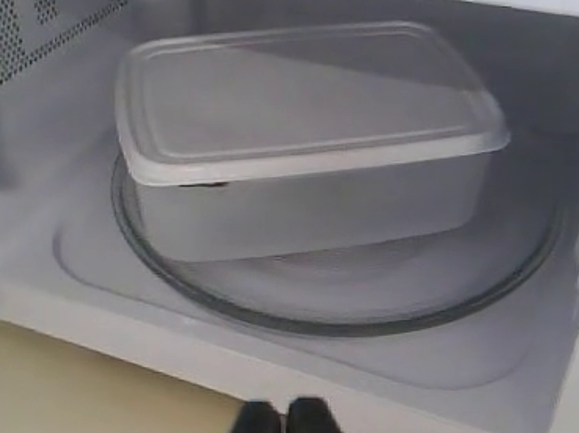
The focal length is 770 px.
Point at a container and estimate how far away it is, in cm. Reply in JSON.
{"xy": [291, 140], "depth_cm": 37.6}
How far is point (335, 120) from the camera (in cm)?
39.0
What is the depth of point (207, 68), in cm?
44.0
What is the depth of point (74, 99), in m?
0.469
